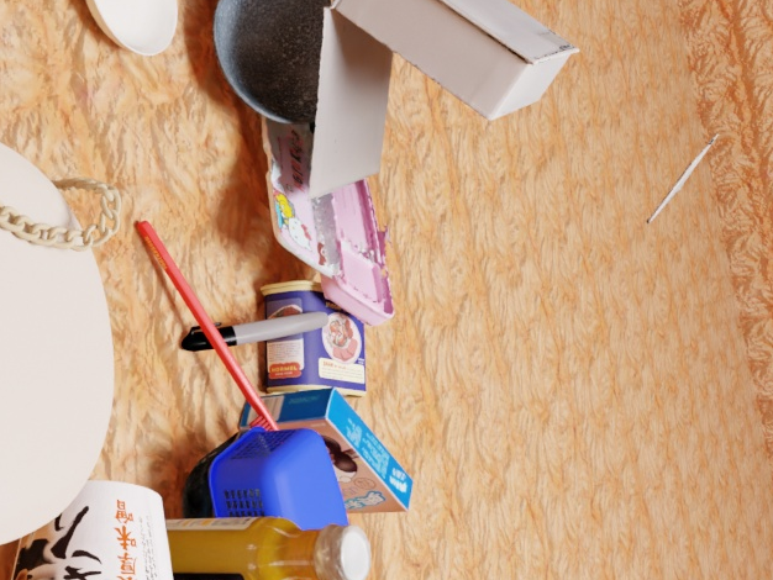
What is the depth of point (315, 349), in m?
0.97
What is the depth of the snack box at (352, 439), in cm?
96.7
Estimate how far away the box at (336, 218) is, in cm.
100.3
